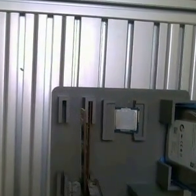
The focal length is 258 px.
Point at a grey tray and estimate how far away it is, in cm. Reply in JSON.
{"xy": [135, 172], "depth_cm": 38.5}
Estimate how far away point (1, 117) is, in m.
0.372
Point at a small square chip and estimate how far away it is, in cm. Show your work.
Location: (125, 120)
Opposite edges: (125, 131), (126, 107)
Size in the image = √((126 - 125)² + (131 - 107)²) = 24 px
True size ≈ 3.5 cm
Depth = focal length · true size / size in the image = 258 · 3.5 / 24 = 37.6 cm
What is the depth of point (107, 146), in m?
0.378
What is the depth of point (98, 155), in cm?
37.8
